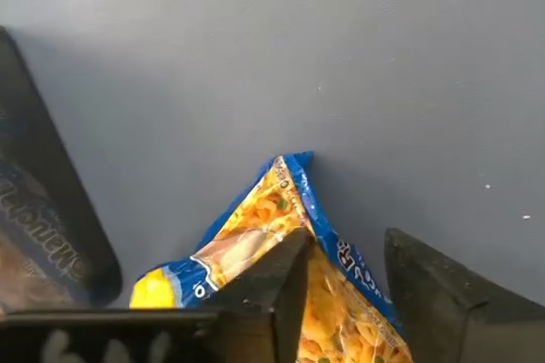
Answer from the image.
In my own camera frame, to point at the yellow-and-blue noodle packet at column 330, row 310 I have to go down.
